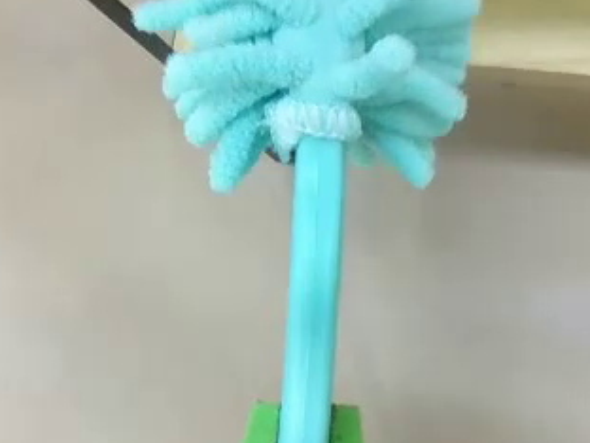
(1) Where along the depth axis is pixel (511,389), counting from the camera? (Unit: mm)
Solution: 366
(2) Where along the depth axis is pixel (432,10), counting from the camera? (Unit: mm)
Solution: 122
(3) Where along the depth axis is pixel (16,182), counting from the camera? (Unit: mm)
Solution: 534
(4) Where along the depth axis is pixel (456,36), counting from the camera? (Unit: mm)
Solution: 130
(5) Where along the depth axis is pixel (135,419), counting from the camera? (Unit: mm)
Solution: 455
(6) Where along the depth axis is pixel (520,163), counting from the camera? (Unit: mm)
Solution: 383
